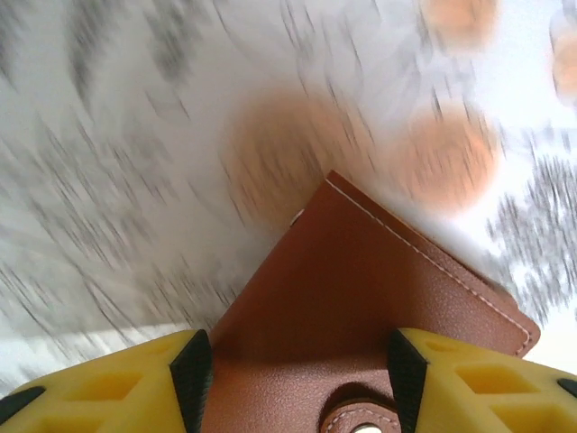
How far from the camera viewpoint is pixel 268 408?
9.7 cm

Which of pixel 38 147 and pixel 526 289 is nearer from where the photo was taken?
pixel 38 147

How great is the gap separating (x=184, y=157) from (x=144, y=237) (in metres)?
0.03

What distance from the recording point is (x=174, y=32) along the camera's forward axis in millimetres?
84

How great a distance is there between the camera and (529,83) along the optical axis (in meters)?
0.10

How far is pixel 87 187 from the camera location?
92mm

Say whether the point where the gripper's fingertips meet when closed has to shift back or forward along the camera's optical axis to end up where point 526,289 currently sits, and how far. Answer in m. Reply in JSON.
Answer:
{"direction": "forward", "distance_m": 0.019}

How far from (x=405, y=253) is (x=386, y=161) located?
0.03 m

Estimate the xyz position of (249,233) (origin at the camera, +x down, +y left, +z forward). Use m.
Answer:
(0.005, 0.012, 0.099)

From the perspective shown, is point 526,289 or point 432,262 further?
point 526,289

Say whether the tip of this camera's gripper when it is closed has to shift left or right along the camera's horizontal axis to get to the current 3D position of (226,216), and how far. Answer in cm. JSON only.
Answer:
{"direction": "left", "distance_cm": 2.0}

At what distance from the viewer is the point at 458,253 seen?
0.11 metres

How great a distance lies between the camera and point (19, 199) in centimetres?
9.1

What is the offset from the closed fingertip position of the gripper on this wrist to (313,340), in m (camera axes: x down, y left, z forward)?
(-0.001, -0.004, 0.000)

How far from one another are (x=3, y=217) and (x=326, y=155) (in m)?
0.09

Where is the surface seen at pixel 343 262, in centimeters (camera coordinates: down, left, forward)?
(1.2, -1.3, 9.1)

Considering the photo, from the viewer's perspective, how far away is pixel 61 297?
99mm

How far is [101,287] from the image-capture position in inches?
3.91

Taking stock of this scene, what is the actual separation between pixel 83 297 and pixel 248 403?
0.06 m

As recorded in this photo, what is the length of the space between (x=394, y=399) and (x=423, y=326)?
0.02m

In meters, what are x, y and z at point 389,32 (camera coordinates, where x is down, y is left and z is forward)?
(-0.047, -0.025, 0.088)

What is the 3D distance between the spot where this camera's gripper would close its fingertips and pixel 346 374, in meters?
0.02

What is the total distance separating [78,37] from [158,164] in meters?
0.03

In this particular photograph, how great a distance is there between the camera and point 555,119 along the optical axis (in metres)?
0.10
